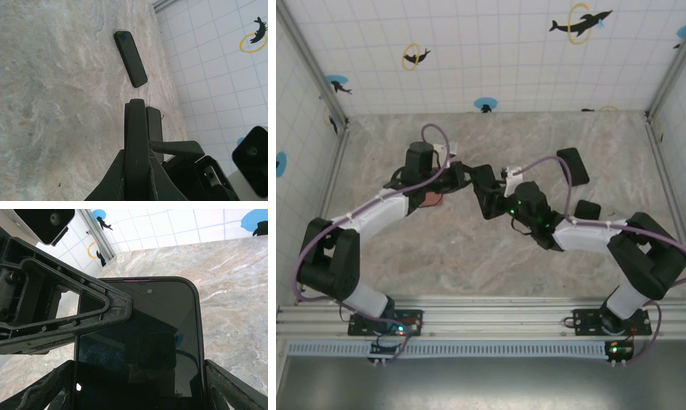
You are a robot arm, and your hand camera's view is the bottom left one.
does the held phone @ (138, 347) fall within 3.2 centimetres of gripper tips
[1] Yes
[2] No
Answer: 1
